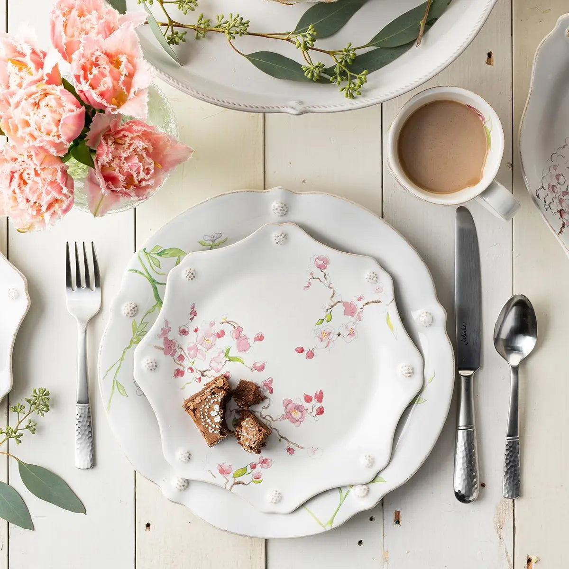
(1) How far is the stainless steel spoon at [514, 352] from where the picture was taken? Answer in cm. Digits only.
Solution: 67.6
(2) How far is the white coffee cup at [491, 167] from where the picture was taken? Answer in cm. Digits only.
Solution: 63.7
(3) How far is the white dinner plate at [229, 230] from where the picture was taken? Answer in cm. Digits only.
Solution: 67.4
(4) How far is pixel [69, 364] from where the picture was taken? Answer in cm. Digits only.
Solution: 69.8
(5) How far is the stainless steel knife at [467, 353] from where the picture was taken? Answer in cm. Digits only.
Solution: 67.3
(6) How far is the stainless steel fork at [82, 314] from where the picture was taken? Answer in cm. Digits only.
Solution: 69.0
